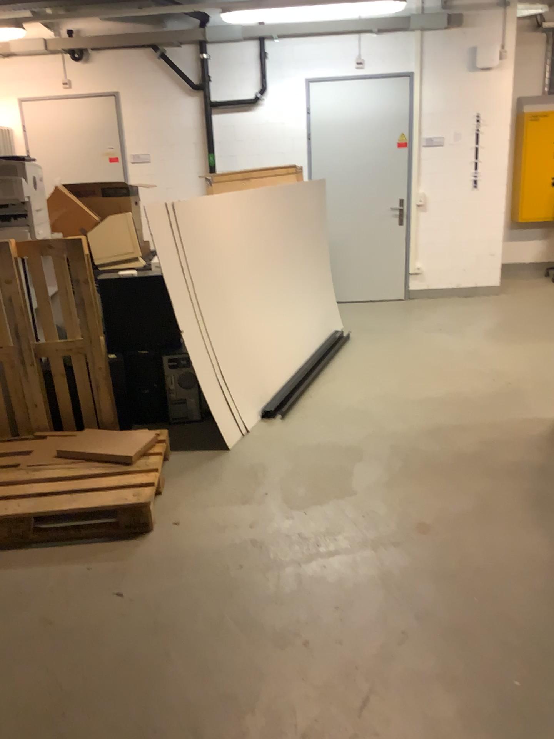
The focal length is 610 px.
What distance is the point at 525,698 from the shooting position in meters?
1.76

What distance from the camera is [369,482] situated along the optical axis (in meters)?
2.99

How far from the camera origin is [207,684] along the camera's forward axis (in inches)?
73.8

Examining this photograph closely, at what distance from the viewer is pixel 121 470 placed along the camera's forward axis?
2.89 metres

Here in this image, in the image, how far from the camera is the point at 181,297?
3350 millimetres

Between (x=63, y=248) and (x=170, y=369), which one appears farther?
(x=170, y=369)

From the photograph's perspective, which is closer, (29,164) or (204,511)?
(204,511)

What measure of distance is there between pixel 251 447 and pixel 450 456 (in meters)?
1.08

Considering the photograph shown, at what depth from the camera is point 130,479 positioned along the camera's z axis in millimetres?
2793

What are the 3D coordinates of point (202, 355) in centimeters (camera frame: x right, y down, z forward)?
(-42, -4, 347)

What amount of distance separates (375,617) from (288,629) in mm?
300

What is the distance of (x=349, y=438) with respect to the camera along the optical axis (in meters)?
3.48

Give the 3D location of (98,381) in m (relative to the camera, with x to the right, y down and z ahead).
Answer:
(-1.02, 0.11, 3.53)

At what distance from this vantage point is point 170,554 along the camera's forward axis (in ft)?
8.20

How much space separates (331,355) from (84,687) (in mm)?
3408

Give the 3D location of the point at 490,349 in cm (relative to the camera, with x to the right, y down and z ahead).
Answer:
(173, -10, 493)

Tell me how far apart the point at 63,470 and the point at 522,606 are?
2055mm

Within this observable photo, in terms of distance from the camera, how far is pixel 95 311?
3387mm

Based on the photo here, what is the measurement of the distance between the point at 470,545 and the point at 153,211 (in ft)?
7.64

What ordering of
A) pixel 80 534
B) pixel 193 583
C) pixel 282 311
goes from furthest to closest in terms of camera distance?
pixel 282 311
pixel 80 534
pixel 193 583

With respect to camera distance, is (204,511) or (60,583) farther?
(204,511)

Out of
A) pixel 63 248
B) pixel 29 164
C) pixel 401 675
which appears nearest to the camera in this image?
pixel 401 675

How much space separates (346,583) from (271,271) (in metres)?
2.72
